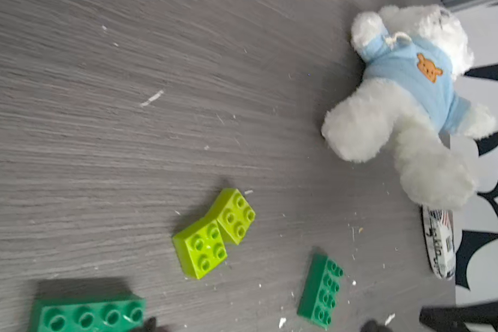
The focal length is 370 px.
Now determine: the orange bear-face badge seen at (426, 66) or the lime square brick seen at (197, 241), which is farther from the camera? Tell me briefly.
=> The orange bear-face badge, it's more distant.
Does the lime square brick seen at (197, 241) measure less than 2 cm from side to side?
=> No
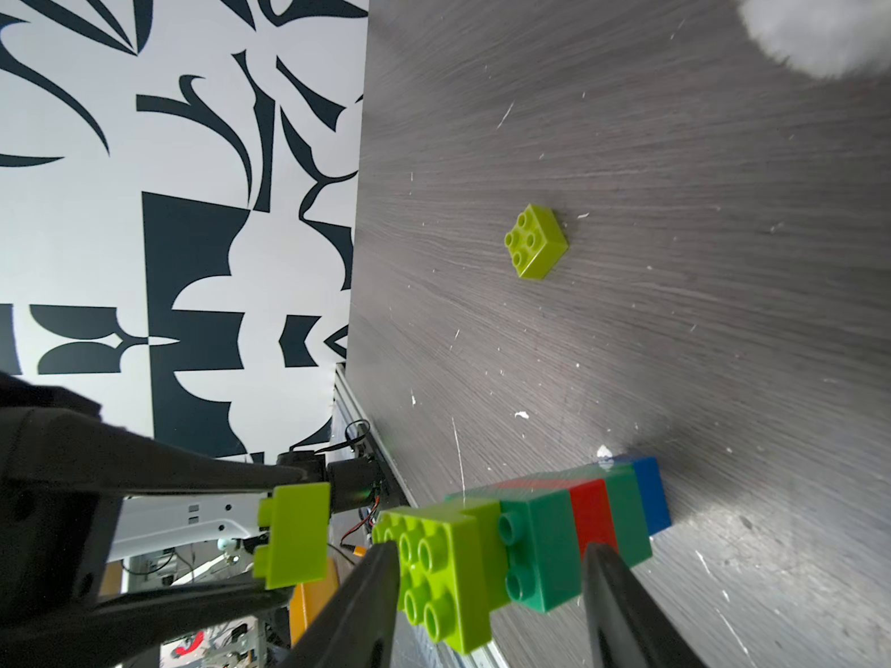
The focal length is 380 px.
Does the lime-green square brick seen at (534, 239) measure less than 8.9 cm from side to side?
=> Yes
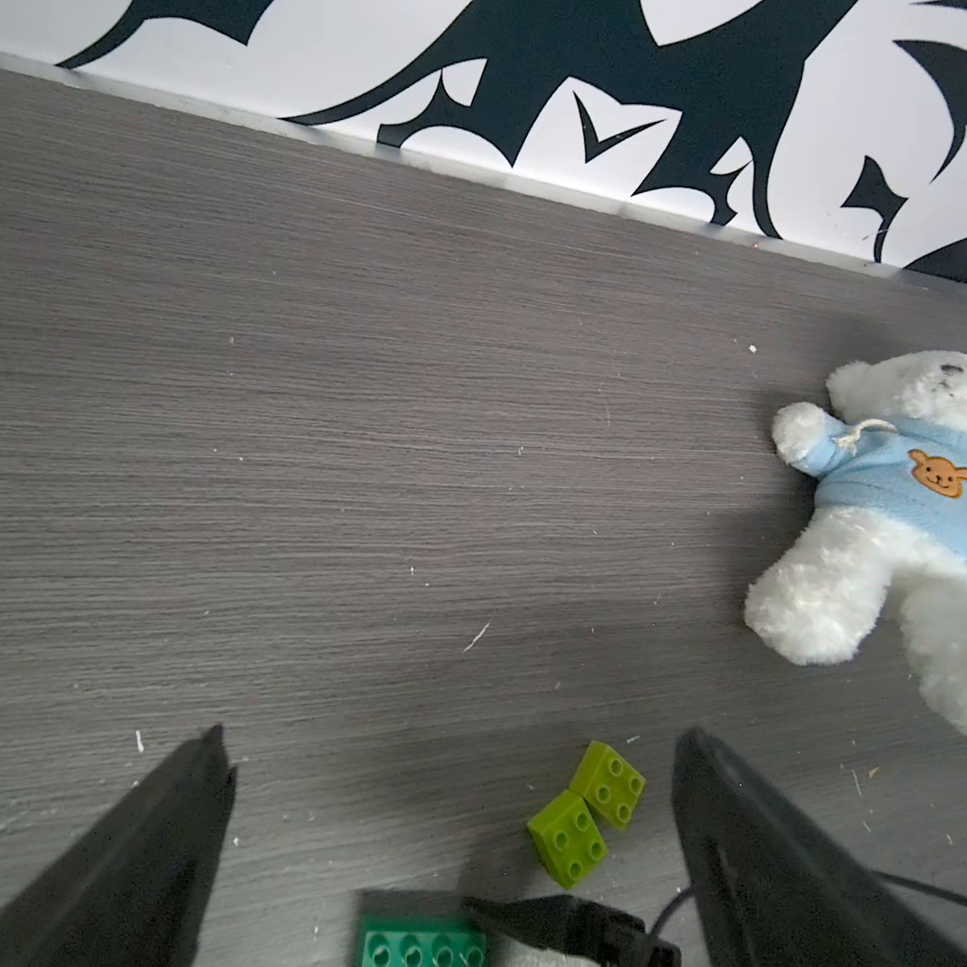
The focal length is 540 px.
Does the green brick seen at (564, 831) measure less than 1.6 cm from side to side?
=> No
